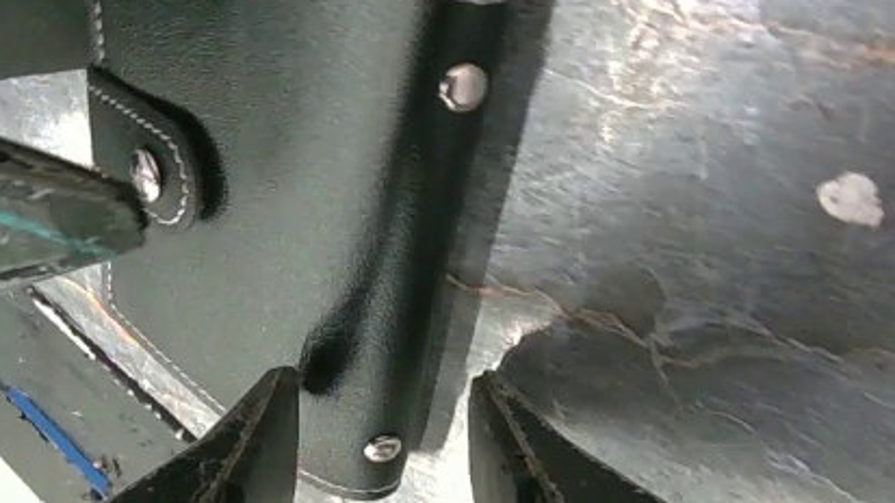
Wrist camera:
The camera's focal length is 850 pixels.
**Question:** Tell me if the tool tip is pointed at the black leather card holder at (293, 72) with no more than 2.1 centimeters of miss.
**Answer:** No

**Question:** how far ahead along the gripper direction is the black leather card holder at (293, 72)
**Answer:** 2.2 centimeters

